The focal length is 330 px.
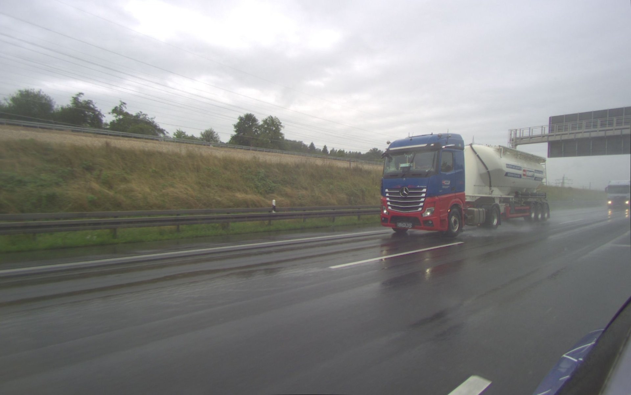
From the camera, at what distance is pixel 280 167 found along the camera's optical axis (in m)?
24.0

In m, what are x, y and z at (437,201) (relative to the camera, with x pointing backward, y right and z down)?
(-11.28, 4.37, 0.26)

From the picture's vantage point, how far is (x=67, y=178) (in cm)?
1370

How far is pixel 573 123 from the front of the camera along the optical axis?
36.2 m

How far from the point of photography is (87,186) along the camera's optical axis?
13361 mm

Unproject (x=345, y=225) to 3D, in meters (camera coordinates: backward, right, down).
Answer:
(-16.83, 1.77, 1.57)

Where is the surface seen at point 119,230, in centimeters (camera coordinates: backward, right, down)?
(-1040, -612, 112)

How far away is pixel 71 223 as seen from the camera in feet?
31.8

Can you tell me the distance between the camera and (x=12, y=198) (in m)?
11.3

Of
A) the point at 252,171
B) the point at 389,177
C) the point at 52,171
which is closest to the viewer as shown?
the point at 389,177

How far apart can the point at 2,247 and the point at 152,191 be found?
6658 mm

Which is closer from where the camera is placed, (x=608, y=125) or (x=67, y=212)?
(x=67, y=212)

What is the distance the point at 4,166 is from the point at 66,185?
8.26ft

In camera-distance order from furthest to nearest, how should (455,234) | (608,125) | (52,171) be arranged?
(608,125)
(52,171)
(455,234)

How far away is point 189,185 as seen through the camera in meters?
16.5

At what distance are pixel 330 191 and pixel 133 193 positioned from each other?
12.7 meters

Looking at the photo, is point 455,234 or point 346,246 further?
point 455,234

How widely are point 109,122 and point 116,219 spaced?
71.9 meters

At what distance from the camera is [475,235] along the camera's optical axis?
1192cm

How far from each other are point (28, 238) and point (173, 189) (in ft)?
21.8

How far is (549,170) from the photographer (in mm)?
19498

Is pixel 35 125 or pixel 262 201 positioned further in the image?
pixel 35 125

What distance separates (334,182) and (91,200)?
1548 centimetres
